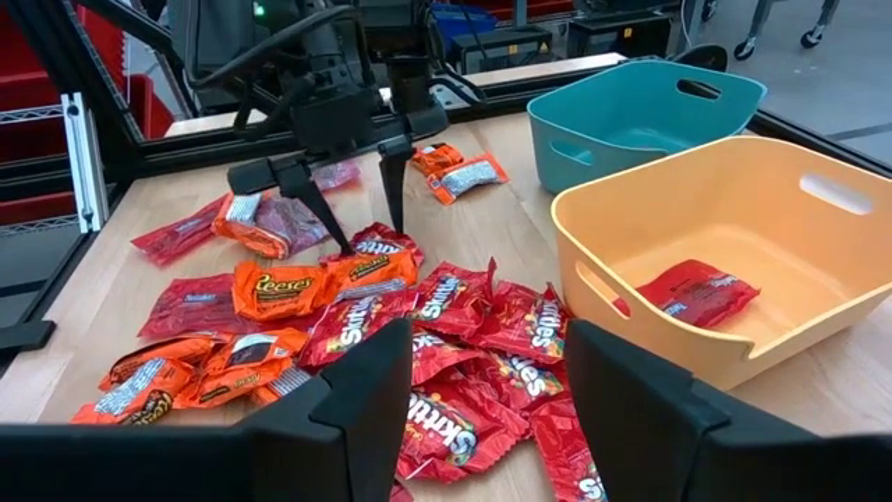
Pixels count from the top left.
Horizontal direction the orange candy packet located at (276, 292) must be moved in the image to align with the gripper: right.
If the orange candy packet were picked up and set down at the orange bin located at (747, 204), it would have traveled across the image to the right.
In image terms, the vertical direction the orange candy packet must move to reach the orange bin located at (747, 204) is up.
